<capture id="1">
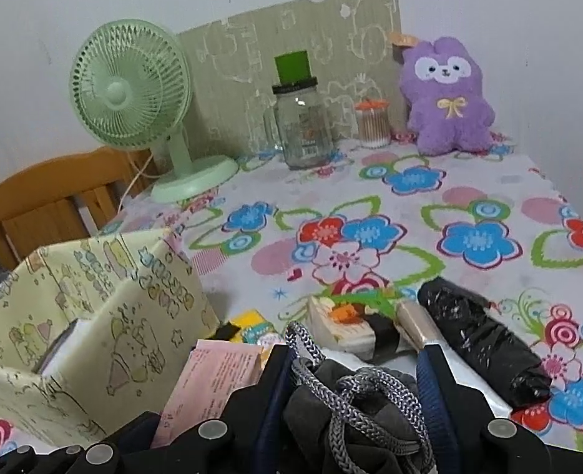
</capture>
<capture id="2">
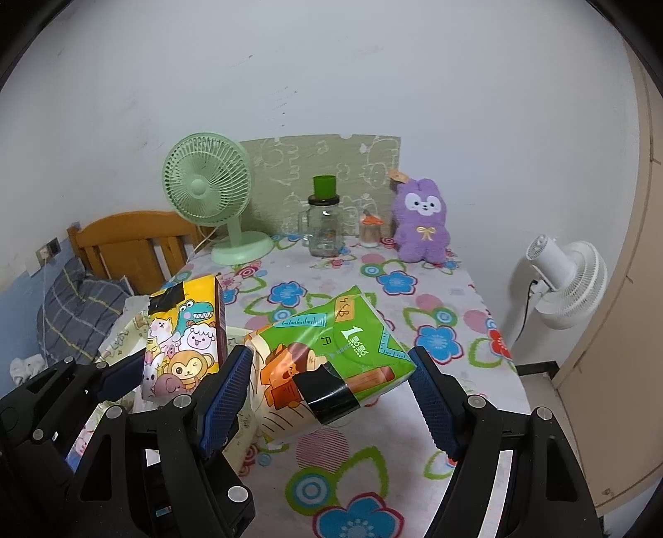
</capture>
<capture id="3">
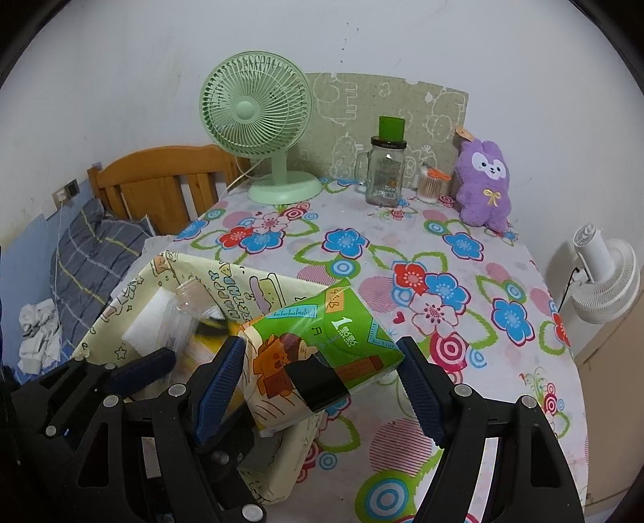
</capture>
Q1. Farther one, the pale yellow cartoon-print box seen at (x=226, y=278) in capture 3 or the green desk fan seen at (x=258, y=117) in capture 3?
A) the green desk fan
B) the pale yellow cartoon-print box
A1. A

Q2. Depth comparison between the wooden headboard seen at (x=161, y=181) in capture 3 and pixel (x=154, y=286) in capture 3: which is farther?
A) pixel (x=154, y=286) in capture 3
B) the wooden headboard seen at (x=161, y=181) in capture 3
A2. B

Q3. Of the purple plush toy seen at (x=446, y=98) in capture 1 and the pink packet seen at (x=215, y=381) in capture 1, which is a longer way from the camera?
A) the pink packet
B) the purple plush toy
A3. B

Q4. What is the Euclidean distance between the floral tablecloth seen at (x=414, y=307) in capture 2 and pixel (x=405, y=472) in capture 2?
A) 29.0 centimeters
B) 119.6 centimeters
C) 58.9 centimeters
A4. A

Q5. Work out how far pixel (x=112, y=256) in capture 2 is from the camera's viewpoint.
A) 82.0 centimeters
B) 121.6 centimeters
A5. A

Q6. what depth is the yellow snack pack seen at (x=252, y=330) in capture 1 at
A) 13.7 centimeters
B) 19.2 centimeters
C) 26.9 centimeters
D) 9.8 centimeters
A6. C

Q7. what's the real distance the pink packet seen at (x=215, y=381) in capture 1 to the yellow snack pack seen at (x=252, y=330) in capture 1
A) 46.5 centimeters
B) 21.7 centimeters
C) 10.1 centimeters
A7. C

